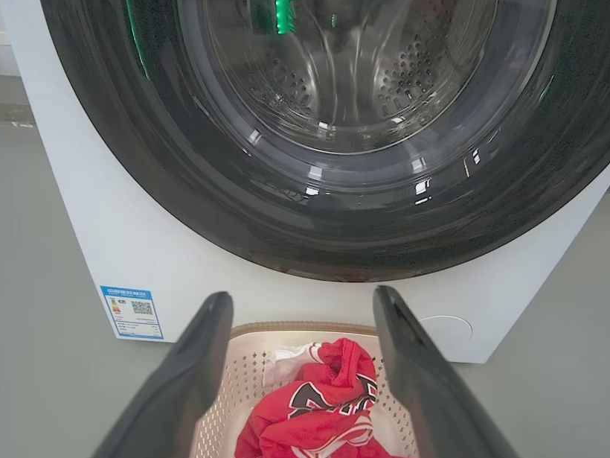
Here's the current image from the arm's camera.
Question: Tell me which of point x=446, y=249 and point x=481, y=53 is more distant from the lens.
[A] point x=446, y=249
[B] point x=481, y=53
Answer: A

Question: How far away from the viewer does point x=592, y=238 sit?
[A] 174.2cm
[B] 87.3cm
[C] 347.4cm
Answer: B

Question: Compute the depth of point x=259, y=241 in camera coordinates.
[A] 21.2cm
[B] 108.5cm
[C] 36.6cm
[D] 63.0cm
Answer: C

